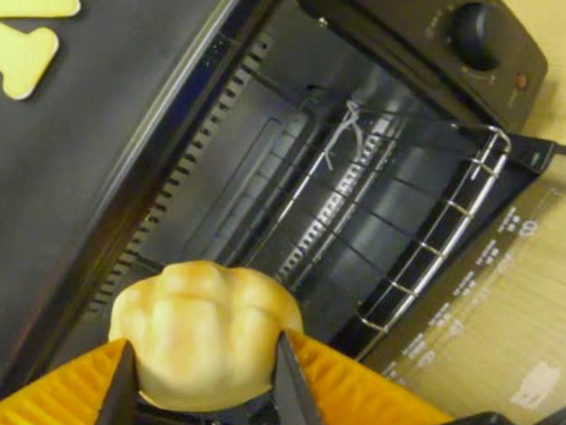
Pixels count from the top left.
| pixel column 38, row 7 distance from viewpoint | 17.9 inches. |
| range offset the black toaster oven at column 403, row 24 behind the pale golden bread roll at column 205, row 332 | 1.1 inches. |
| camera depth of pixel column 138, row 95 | 19.8 inches. |
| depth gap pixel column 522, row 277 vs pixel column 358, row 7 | 1.7 inches. |
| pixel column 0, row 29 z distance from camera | 17.8 inches. |
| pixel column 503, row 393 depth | 6.6 inches. |
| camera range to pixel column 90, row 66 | 19.2 inches. |
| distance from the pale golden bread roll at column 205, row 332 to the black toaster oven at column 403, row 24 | 6.3 inches. |
